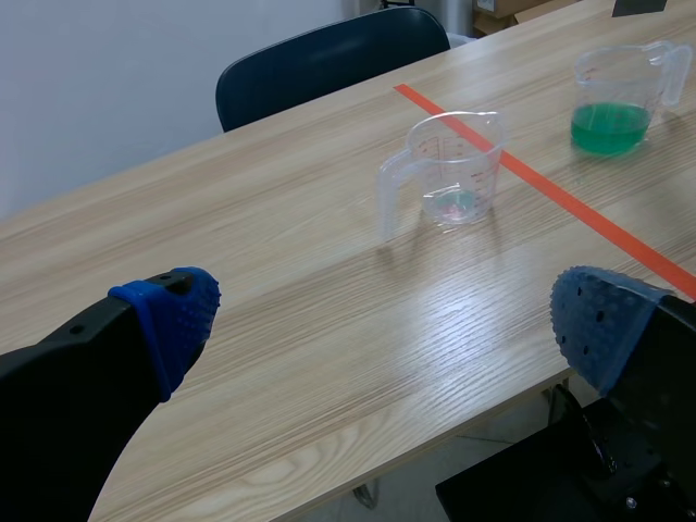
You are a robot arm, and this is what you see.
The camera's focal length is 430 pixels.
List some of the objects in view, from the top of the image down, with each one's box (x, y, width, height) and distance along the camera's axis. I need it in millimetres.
cardboard box: [473, 0, 107, 37], 2370 mm
dark blue chair: [216, 8, 234, 124], 746 mm
clear plastic measuring cup: [571, 41, 122, 113], 419 mm
red tape strip: [395, 84, 301, 215], 342 mm
clear plastic measuring cup: [377, 112, 128, 129], 452 mm

